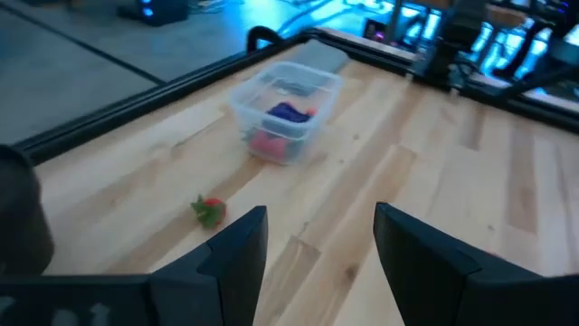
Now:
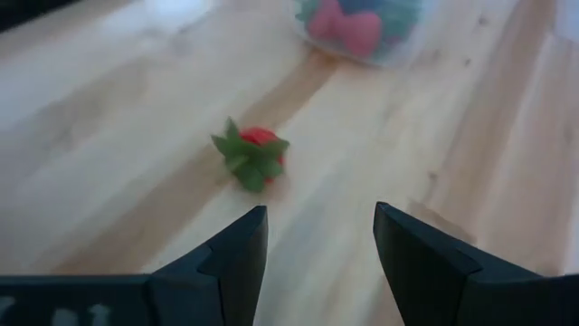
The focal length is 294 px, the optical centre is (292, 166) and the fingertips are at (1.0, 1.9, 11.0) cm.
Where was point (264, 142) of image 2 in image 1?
[215, 205]
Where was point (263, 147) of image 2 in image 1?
[216, 207]
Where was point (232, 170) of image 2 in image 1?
[198, 218]
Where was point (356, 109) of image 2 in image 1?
[271, 189]
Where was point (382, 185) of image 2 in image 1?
[278, 227]
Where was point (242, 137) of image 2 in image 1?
[205, 203]
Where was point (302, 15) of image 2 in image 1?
[245, 138]
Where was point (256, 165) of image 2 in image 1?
[211, 216]
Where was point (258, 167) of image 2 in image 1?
[212, 218]
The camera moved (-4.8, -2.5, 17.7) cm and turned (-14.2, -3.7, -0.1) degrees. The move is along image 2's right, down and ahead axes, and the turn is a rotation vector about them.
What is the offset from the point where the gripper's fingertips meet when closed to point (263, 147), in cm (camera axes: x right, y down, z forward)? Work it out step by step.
In image 1: (216, 207)
Lens distortion: small
Corrected for the turn = (216, 207) rotated by (14.2, 3.7, 0.1) degrees = (236, 134)
Shift in x = 236 − 263 = -27 px
Pixels from centre = 236 − 292 = -56 px
Depth = (focal length × move right − pixels from centre × move ahead) / shift = (294 × (-4.8) − (-56) × 17.7) / (-27) = (-1411.2 − (-991.2)) / (-27) = -420 / (-27) = 15.6 cm
Right of the camera = (x − centre x) × depth / focal length = (263 − 292) × 15.6 / 294 = -1.5 cm
Down from the camera = (y − centre y) × depth / focal length = (147 − 166) × 15.6 / 294 = -1.0 cm
From the fingertips = (right, down, depth) − fingertips = (-1.5, -1.0, 15.6) − (1.0, 1.9, 11.0) = (-2.5, -2.9, 4.6) cm
Between the fingers? no
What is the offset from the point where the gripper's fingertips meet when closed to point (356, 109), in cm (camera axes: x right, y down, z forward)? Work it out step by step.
In image 1: (271, 189)
Lens distortion: small
Corrected for the turn = (271, 189) rotated by (14.2, 3.7, 0.1) degrees = (290, 116)
Shift in x = 290 − 356 = -66 px
Pixels from centre = 290 − 292 = -2 px
Depth = (focal length × move right − pixels from centre × move ahead) / shift = (294 × (-4.8) − (-2) × 17.7) / (-66) = (-1411.2 − (-35.4)) / (-66) = -1375.8 / (-66) = 20.8 cm
Right of the camera = (x − centre x) × depth / focal length = (356 − 292) × 20.8 / 294 = 4.5 cm
Down from the camera = (y − centre y) × depth / focal length = (109 − 166) × 20.8 / 294 = -4.0 cm
From the fingertips = (right, down, depth) − fingertips = (4.5, -4.0, 20.8) − (1.0, 1.9, 11.0) = (3.5, -5.9, 9.8) cm
Between the fingers? no
